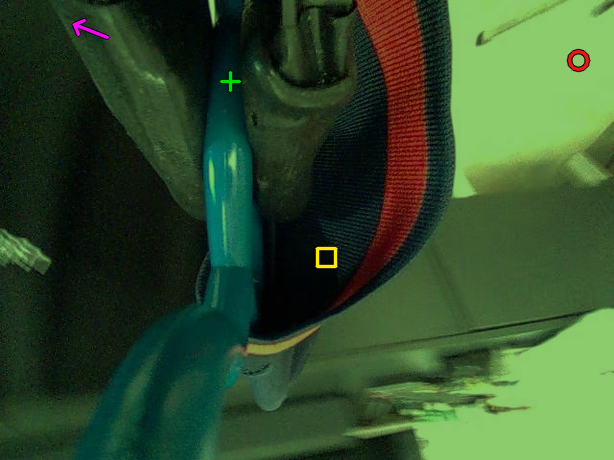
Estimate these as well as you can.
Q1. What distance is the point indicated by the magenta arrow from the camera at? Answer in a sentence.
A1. I'd estimate 5.0 centimeters.

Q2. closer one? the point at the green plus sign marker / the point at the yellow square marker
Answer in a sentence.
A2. The point at the green plus sign marker is the nearer one.

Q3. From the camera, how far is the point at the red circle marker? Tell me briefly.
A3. 94.3 centimeters or so.

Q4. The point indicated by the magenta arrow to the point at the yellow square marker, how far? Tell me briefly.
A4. About 7.5 centimeters apart.

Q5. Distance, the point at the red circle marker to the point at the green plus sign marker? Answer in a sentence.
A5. It comes to 117.8 centimeters.

